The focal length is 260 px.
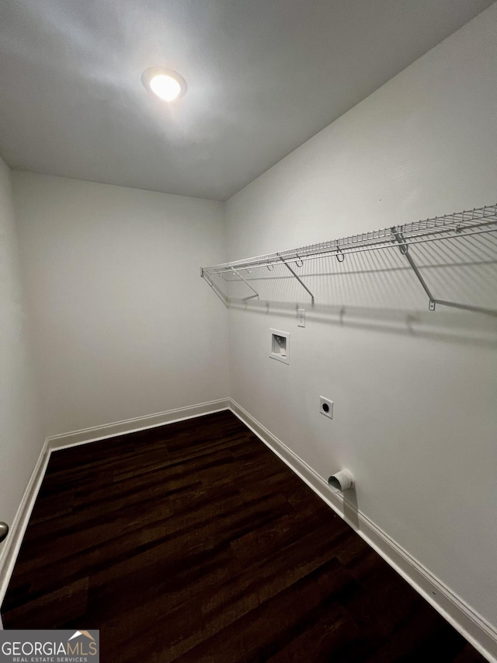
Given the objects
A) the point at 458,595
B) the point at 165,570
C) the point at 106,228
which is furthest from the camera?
the point at 106,228

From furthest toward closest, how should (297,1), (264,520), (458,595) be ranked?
(264,520) → (458,595) → (297,1)

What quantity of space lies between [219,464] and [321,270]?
1735 millimetres

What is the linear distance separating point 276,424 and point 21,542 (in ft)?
5.95

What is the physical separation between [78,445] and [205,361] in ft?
4.73

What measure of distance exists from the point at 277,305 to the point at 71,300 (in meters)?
1.83

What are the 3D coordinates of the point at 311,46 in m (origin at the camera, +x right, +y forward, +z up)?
(0.25, 1.02, 1.13)

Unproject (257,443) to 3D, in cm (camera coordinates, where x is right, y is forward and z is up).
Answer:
(8, 244, -106)

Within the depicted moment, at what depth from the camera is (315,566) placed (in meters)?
1.36

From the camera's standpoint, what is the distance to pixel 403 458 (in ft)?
4.18

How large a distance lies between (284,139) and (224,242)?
4.53 ft

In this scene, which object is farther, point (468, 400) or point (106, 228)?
point (106, 228)

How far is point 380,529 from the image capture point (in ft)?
4.65

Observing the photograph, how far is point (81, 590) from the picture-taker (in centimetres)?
126

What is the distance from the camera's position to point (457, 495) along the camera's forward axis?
1.08 meters

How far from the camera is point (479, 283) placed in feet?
3.16

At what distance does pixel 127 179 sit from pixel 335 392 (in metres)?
2.40

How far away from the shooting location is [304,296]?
1796 mm

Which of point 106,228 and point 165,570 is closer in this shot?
point 165,570

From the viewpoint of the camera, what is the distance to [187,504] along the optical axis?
176 cm

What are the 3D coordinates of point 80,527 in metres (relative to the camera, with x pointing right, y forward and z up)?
(-1.05, 1.61, -1.23)

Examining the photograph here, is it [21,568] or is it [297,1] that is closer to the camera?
[297,1]

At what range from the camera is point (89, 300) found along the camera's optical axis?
2363mm
